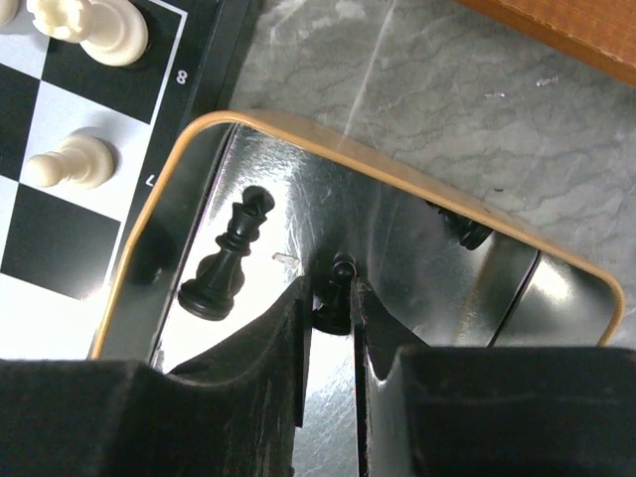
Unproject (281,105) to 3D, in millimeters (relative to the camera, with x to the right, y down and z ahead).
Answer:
(-11, -43, 140)

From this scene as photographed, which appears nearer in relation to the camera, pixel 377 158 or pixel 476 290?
pixel 377 158

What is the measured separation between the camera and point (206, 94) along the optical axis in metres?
0.126

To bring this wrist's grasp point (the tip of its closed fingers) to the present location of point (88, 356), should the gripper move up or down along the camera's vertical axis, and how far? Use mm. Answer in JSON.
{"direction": "down", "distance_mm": 22}

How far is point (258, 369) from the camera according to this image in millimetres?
76

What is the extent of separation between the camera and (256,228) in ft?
0.480

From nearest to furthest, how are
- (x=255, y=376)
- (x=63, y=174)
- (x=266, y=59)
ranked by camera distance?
1. (x=255, y=376)
2. (x=63, y=174)
3. (x=266, y=59)

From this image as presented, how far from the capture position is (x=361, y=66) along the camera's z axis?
0.135 metres

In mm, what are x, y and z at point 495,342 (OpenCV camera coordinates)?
(66, 38, 155)

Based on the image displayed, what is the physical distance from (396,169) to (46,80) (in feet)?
0.332

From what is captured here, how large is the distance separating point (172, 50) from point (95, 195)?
0.162 feet

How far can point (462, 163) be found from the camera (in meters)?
0.142

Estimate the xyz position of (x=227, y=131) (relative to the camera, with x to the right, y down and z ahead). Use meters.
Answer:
(-0.029, -0.034, 0.140)

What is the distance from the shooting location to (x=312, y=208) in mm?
147

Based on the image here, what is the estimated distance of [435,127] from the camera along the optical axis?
139 millimetres

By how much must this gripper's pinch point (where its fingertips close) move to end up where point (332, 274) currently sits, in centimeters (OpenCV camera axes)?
(0.0, -0.5, 0.3)

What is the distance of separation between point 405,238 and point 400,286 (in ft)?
0.060

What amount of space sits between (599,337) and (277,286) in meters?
0.100

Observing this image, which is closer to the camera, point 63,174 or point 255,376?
point 255,376

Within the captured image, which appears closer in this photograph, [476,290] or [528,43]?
[528,43]

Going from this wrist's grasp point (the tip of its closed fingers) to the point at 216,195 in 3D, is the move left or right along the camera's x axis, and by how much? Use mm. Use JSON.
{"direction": "left", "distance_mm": 39}

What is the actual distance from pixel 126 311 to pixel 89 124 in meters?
0.055

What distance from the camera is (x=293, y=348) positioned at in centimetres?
9.8

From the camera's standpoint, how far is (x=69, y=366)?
0.036m

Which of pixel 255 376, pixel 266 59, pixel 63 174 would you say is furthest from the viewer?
pixel 266 59

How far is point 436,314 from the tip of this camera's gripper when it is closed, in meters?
0.040

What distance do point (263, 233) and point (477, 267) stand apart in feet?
0.249
